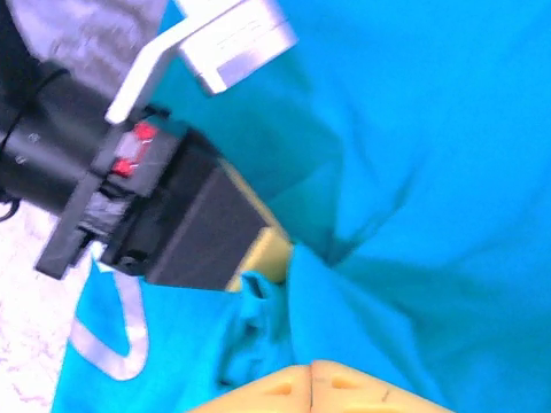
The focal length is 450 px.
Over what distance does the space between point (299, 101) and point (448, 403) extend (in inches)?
7.15

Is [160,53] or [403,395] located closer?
[403,395]

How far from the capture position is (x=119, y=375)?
25.4 centimetres

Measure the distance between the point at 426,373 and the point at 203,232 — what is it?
115mm

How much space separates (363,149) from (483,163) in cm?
6.3

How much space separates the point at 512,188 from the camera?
21.6 centimetres

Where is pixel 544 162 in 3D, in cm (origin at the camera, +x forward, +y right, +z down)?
(21.7, 13.6, -2.2)

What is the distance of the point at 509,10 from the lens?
249mm

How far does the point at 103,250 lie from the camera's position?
189 mm

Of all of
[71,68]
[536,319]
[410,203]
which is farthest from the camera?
[71,68]

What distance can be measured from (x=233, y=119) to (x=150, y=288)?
0.372 ft

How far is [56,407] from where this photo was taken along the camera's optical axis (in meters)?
0.248

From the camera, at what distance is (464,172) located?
0.225 meters

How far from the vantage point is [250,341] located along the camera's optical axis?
21.3 centimetres

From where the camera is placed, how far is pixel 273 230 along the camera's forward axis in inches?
7.87

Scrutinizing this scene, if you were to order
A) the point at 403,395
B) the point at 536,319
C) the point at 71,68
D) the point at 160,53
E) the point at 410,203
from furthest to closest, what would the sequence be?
the point at 71,68, the point at 410,203, the point at 536,319, the point at 160,53, the point at 403,395

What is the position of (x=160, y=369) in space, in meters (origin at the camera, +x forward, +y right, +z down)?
(0.245, -0.062, 0.089)

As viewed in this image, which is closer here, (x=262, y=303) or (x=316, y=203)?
(x=262, y=303)

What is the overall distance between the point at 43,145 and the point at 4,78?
0.084 ft

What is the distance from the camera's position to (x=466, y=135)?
9.12 inches

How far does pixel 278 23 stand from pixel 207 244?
93 millimetres

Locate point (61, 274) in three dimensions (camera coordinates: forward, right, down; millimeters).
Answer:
(163, -76, 24)

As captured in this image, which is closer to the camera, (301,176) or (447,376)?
(447,376)
